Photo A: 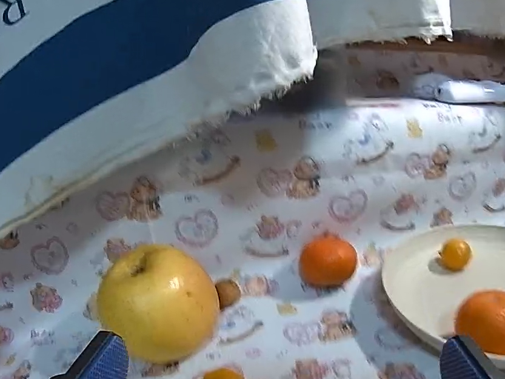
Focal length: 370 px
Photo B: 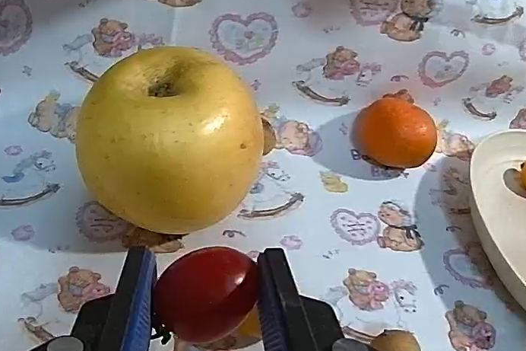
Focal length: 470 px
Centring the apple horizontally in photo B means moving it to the right.
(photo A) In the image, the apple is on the left.
